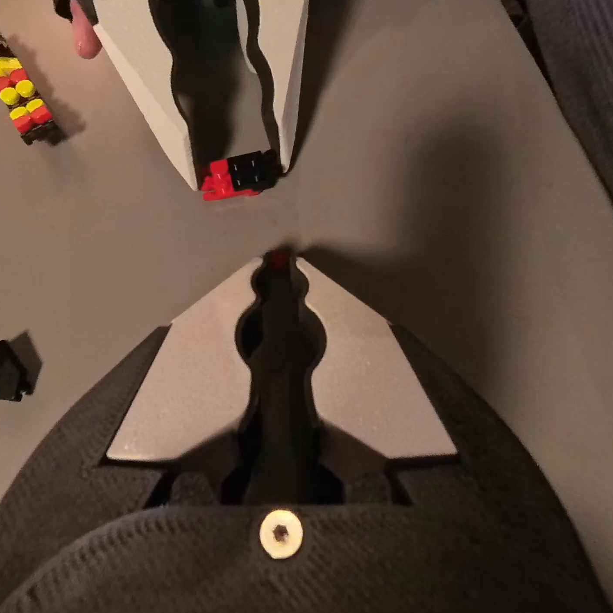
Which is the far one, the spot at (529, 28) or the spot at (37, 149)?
The spot at (529, 28).

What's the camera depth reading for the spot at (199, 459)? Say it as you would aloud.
Six centimetres.

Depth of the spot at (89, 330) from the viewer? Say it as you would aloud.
Fourteen centimetres.

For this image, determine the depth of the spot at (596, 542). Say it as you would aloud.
Fourteen centimetres.

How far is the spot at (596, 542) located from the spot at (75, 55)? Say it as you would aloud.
Thirty-two centimetres.

